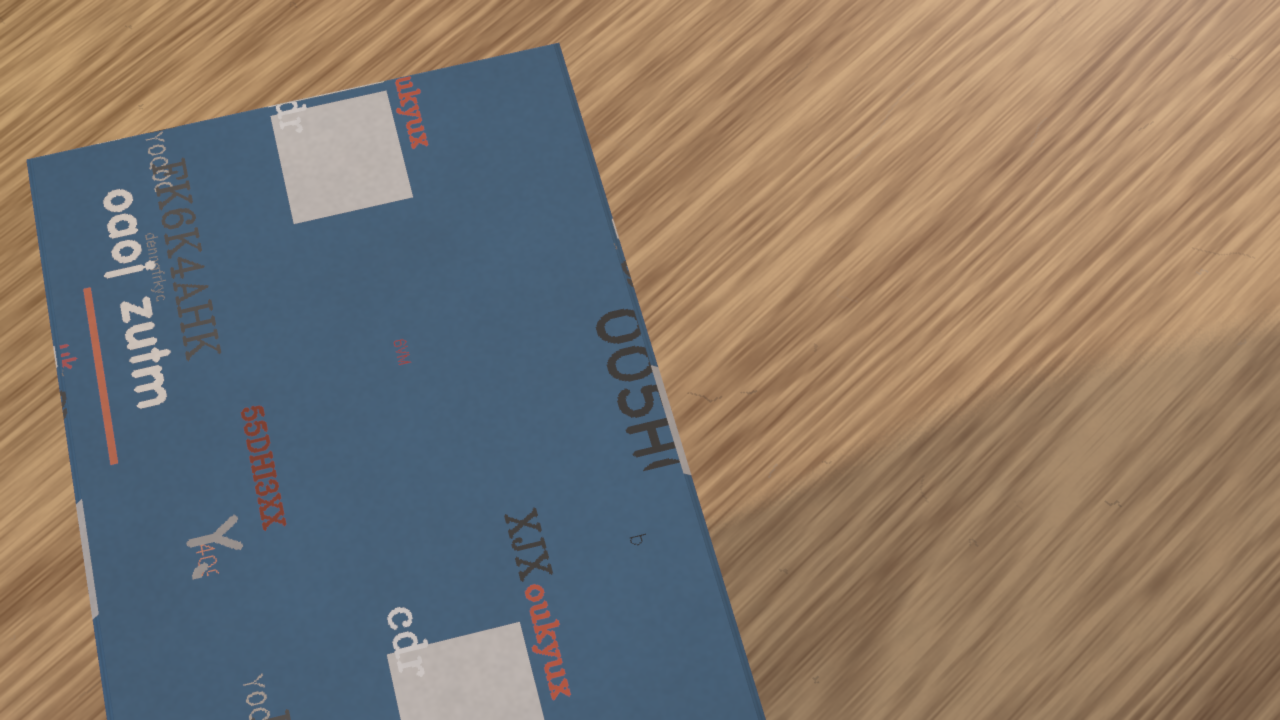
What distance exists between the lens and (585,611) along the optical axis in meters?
0.221

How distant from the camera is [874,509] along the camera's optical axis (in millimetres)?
413

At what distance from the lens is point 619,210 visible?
44.9 cm

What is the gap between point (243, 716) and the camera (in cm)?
21.6

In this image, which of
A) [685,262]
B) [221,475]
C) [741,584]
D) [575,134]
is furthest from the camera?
[685,262]

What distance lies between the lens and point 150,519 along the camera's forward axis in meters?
0.228

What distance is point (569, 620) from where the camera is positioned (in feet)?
0.723

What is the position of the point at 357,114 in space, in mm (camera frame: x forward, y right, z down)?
(253, -31, -27)

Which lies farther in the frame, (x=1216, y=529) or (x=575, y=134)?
(x=1216, y=529)

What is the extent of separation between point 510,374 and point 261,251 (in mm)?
31

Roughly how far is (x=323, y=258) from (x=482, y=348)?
2.1 cm

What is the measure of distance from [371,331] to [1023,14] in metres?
0.265

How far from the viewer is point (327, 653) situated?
21.9 cm

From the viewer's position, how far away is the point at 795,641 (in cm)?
40.0

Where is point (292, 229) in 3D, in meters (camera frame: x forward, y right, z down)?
(0.245, -0.037, -0.014)

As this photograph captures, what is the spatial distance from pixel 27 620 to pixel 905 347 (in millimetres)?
167

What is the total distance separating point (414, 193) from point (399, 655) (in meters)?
0.054

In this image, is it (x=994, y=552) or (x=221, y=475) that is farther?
(x=994, y=552)

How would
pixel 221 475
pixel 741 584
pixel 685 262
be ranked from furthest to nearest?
1. pixel 685 262
2. pixel 741 584
3. pixel 221 475

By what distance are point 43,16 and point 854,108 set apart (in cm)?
17.0

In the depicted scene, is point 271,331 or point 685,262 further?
point 685,262

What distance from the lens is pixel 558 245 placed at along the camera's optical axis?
0.243 m

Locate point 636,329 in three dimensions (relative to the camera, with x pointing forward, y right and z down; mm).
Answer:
(237, 0, -3)
